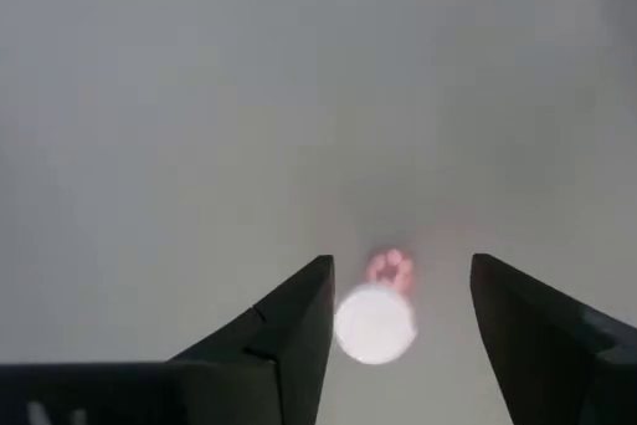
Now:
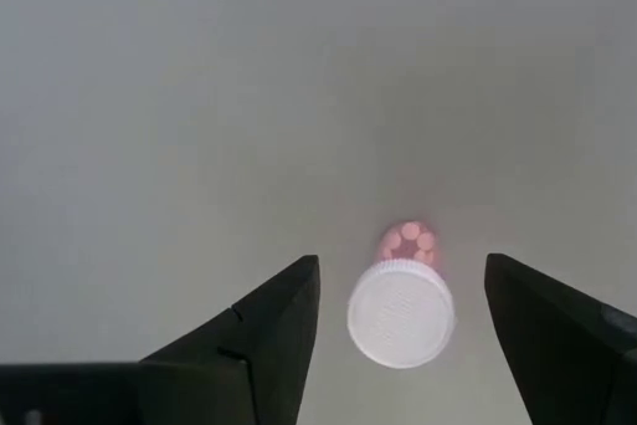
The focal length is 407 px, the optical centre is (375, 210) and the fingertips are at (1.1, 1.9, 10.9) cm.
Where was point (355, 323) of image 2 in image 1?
[341, 328]
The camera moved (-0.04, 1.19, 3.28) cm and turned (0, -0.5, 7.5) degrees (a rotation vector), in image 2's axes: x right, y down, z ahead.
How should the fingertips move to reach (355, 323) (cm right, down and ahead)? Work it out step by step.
In image 1: (341, 328)
Lens distortion: small
Corrected for the turn = (341, 328) rotated by (0, 0.5, -7.5) degrees = (360, 331)
Shift in y = 331 - 323 = 8 px, too small to triangulate
Estimated depth ≈ 9.6 cm
Right of the camera = (x - centre x) × depth / focal length = (355 - 375) × 9.6 / 407 = -0.5 cm
Down from the camera = (y - centre y) × depth / focal length = (323 - 210) × 9.6 / 407 = 2.7 cm
Offset = (right, down, depth) - fingertips = (-0.5, 2.7, 9.6) - (1.1, 1.9, 10.9) = (-1.6, 0.8, -1.3) cm
Is that point where the fingertips would close? yes
